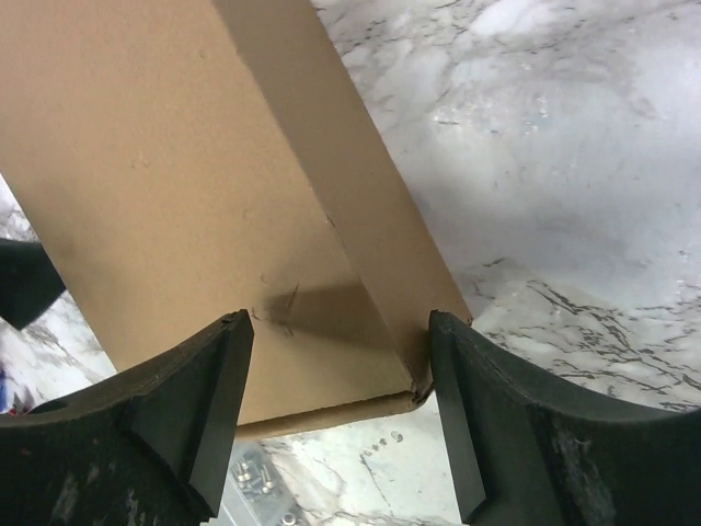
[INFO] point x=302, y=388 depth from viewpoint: 160 millimeters.
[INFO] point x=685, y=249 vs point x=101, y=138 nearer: Point x=685, y=249.
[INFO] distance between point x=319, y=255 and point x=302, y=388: 55 millimeters.
